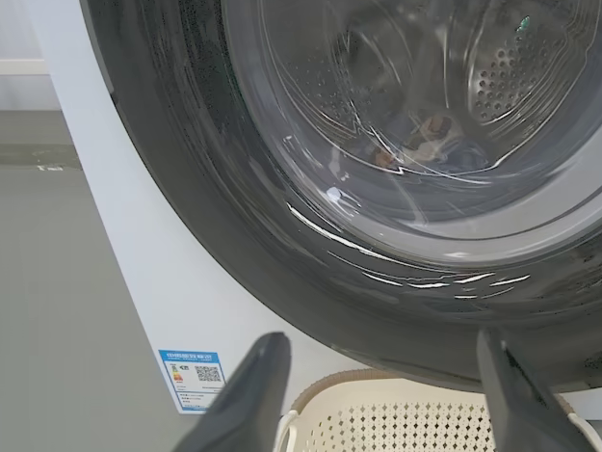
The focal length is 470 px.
Along the viewing direction, how far away is point column 63, row 364?
(1) 11 inches
(2) 29 inches
(3) 18 inches
(4) 47 inches
2

Distance of the clothes @ column 424, row 144 from the lens?
(1) 36 inches
(2) 16 inches
2

depth from camera for the steel drum @ column 513, row 68
(1) 45 inches
(2) 15 inches
(3) 80 inches
(4) 26 inches
2

